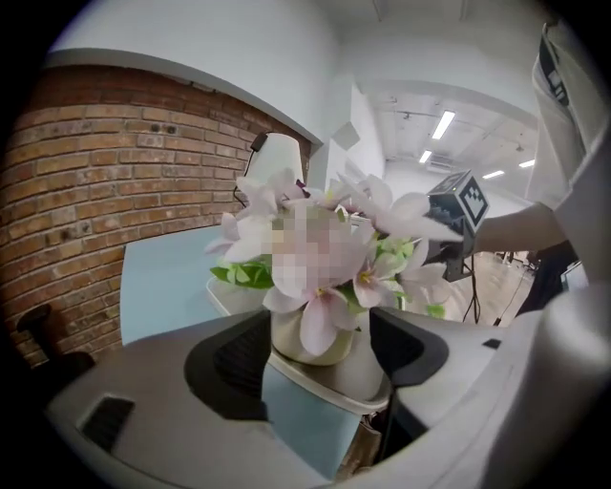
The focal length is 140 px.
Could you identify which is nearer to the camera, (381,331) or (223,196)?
(381,331)

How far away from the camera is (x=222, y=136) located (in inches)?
20.89

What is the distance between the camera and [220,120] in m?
0.48

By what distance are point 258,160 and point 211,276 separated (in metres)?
0.32

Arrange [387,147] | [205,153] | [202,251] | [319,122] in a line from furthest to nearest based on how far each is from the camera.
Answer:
[387,147], [319,122], [205,153], [202,251]

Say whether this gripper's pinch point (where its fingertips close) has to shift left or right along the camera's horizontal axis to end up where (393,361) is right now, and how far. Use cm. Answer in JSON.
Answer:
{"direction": "right", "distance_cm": 3.9}

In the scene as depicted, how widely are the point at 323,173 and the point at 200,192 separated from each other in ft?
2.96

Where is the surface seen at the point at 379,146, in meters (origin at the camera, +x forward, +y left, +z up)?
(3.068, -1.678, 2.402)

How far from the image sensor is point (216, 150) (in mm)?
532

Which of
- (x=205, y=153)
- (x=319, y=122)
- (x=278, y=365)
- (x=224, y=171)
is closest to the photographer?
(x=278, y=365)

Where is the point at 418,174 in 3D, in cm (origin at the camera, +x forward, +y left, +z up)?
(399.1, -358.7, 228.6)

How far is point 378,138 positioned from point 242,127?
3485 millimetres

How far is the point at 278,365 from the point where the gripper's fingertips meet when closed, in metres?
0.09

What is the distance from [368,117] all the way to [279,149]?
2.72m

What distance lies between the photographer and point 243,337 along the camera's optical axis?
5.6 centimetres

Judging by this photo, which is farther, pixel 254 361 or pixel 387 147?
pixel 387 147

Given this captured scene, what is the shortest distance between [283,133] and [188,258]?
935 millimetres

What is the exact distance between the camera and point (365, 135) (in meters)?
1.96

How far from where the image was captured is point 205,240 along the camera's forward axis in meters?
0.47

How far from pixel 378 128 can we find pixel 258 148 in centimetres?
371.4

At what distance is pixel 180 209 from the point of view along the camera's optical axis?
0.48 metres

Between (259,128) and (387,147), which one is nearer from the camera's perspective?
(259,128)

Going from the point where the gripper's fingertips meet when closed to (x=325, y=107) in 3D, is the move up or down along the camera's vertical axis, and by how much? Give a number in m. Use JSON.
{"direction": "up", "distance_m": 1.149}

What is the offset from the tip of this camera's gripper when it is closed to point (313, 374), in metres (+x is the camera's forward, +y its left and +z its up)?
(0.010, 0.007, -0.088)

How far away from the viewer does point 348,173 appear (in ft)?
6.77

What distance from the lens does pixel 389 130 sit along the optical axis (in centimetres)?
278.4

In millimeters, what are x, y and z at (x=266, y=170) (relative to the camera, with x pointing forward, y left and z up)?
(354, 124, 191)
